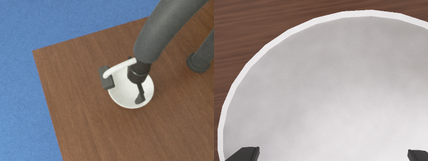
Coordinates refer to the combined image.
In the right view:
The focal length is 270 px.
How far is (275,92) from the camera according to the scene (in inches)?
7.01

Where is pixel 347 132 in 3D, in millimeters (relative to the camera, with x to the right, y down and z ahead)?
(19, 37, 198)

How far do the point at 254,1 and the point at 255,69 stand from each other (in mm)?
47

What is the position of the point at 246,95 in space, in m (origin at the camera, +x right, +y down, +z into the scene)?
(-0.044, 0.009, 0.163)

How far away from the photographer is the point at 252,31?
17.7 centimetres

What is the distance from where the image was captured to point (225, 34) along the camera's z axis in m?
0.177

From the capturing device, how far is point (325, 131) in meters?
0.197

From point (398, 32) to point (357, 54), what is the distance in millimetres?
31

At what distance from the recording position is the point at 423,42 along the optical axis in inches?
6.08

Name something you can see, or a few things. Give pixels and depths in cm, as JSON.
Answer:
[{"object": "bowl", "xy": [361, 102], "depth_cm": 19.0}]

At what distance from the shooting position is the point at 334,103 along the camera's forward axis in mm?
190

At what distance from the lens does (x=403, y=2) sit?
0.172 m

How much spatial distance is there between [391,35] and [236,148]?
11.6 centimetres

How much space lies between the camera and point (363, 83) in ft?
0.608
